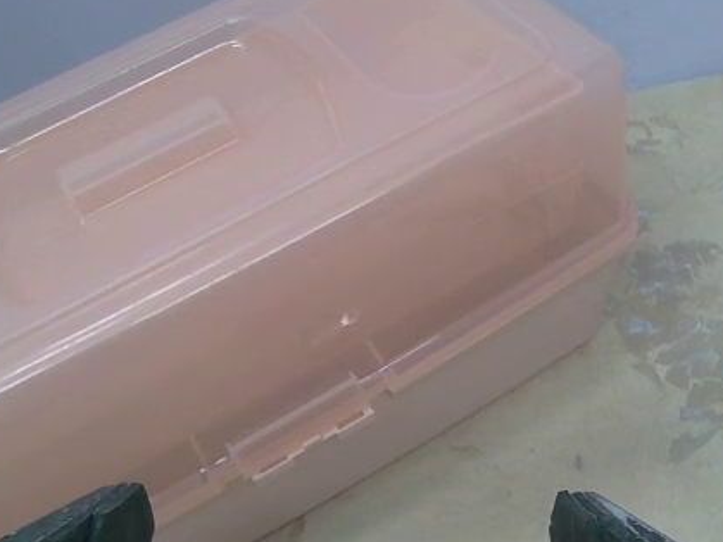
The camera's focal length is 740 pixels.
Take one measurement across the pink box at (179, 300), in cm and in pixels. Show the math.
Physical size: about 26.4 cm
Edges: (71, 72), (284, 522)
Apparent size = sqrt((284 - 71)^2 + (522 - 72)^2) = 498 px
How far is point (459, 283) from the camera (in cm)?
35.3
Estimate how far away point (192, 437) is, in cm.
33.1
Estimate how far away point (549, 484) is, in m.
0.442
